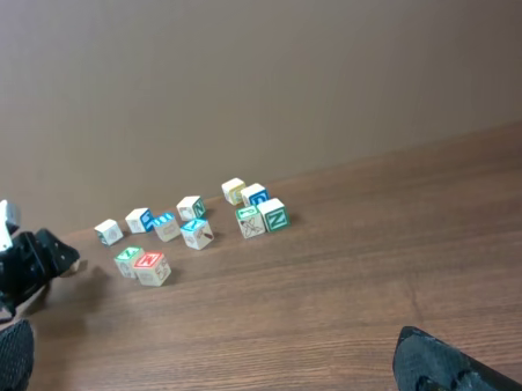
In a mirror-image copy of this photo, is the small wooden cube at (249,219) to the left or right of the pale wooden cube at (152,267)?
Left
From the camera's spot, on which side of the pale wooden cube at (152,267) should I tell someone to look for the small wooden cube at (249,219), right or left?
Right
